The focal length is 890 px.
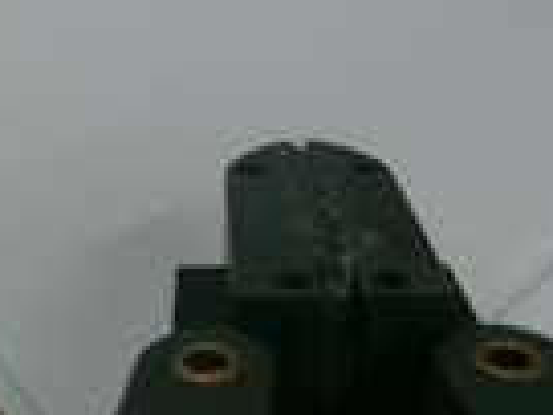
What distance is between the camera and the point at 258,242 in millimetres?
83

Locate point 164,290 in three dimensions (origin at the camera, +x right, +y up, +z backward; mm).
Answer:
(-12, -9, -91)

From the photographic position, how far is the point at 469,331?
7.4cm

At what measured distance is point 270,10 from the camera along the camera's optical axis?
0.510 feet

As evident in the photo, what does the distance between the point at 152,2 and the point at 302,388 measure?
0.095 metres

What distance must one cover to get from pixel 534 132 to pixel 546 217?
0.060ft

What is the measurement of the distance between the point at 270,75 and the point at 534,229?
48mm

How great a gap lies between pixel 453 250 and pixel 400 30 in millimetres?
65

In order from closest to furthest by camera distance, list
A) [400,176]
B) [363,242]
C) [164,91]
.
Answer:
[363,242], [400,176], [164,91]

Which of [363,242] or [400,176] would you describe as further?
[400,176]

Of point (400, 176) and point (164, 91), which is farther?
point (164, 91)

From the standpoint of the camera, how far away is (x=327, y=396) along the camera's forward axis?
0.260ft

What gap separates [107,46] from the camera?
0.470ft

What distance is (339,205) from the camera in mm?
89

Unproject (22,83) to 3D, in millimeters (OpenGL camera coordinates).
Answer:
(-39, 19, -134)

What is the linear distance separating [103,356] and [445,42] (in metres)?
0.091

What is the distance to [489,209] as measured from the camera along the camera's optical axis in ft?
0.374

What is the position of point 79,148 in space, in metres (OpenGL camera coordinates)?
(-0.028, 0.008, -0.125)

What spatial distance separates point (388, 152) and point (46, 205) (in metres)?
0.046

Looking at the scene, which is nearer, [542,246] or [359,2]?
[542,246]

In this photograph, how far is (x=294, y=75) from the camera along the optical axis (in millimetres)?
143

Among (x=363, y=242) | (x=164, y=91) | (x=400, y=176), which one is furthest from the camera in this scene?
(x=164, y=91)

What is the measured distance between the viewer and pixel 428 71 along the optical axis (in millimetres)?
146
